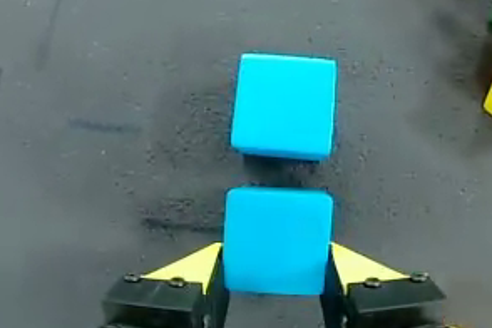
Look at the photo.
Width-wise, the blue cube at (285, 94) comes in at 3.0 cm.
The range from the camera to the blue cube at (285, 94) is 10.9 cm.
